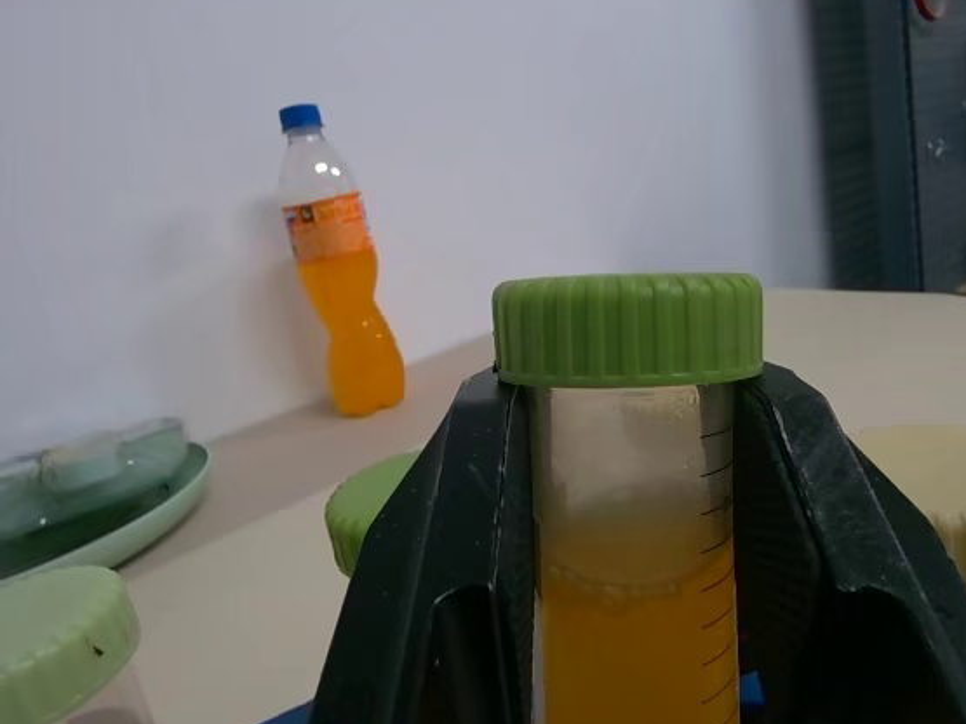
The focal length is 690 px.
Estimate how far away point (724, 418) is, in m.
0.082
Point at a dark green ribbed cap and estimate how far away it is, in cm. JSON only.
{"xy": [629, 329], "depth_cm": 7.4}
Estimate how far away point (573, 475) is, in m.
0.082
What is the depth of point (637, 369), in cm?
7.4
